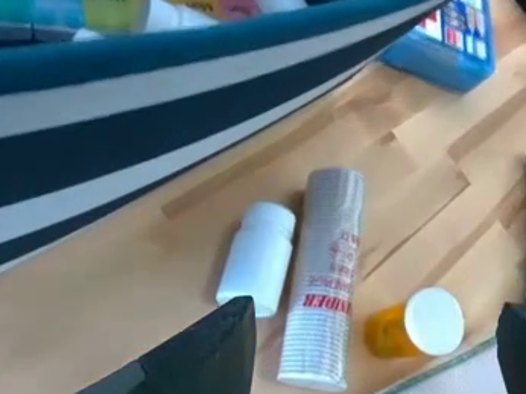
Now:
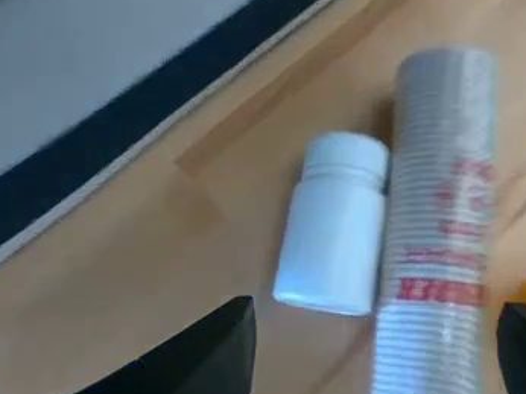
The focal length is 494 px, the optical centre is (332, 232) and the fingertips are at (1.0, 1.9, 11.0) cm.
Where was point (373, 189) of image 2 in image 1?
[287, 240]
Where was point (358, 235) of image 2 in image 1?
[274, 266]
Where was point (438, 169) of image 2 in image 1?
[330, 235]
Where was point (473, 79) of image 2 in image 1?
[353, 188]
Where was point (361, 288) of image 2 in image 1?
[274, 298]
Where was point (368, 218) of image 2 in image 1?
[282, 257]
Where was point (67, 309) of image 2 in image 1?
[70, 298]
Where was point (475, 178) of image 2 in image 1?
[351, 243]
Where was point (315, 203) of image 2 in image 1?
[253, 243]
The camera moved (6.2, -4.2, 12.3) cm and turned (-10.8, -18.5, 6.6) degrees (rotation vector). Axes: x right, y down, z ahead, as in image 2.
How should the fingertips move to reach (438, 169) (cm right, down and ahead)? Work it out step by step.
Match in image 1: (330, 235)
Lens distortion: small
Without the rotation = (330, 235) rotated by (10.8, 18.5, -6.6) degrees = (491, 128)
Shift in x = 491 − 438 = 53 px
Pixels from centre = 491 − 332 = 159 px
Depth = (focal length × move right − pixels from centre × move ahead) ÷ shift = (494 × 6.2 − 159 × 12.3) ÷ 53 = (3062.8 − 1955.7) ÷ 53 = 1107.1 ÷ 53 = 20.9 cm
Right of the camera = (x − centre x) × depth ÷ focal length = (438 − 332) × 20.9 ÷ 494 = 4.5 cm
Down from the camera = (y − centre y) × depth ÷ focal length = (169 − 232) × 20.9 ÷ 494 = -2.7 cm
Offset = (right, down, depth) − fingertips = (4.5, -2.7, 20.9) − (1.0, 1.9, 11.0) = (3.5, -4.6, 9.9) cm
Between the fingers? no
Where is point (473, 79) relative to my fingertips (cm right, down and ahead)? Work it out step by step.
Match in image 1: (353, 188)
Lens distortion: small
Without the rotation = (353, 188) rotated by (10.8, 18.5, -6.6) degrees = (513, 72)
Shift in x = 513 − 473 = 40 px
Pixels from centre = 513 − 332 = 181 px
Depth = (focal length × move right − pixels from centre × move ahead) ÷ shift = (494 × 6.2 − 181 × 12.3) ÷ 40 = (3062.8 − 2226.3) ÷ 40 = 836.5 ÷ 40 = 20.9 cm
Right of the camera = (x − centre x) × depth ÷ focal length = (473 − 332) × 20.9 ÷ 494 = 6.0 cm
Down from the camera = (y − centre y) × depth ÷ focal length = (79 − 232) × 20.9 ÷ 494 = -6.5 cm
Offset = (right, down, depth) − fingertips = (6.0, -6.5, 20.9) − (1.0, 1.9, 11.0) = (5.0, -8.4, 9.9) cm
Between the fingers? no
